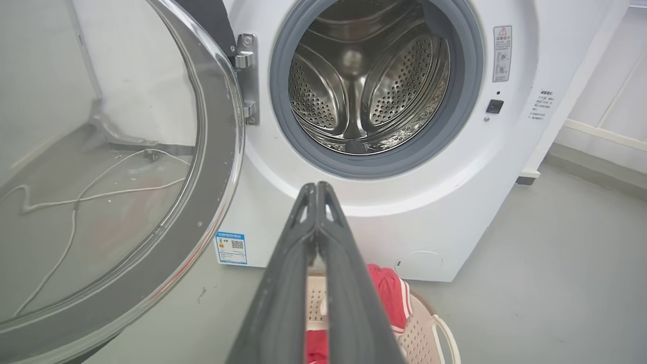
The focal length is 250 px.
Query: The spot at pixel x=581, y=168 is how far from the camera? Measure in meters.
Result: 1.363 m
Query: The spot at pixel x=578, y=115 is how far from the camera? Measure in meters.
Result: 1.376 m
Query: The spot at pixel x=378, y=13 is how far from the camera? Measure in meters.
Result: 0.629 m
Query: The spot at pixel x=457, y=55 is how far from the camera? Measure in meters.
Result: 0.385 m
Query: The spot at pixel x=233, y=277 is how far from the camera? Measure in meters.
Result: 0.647 m
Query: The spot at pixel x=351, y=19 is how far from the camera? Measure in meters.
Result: 0.639 m
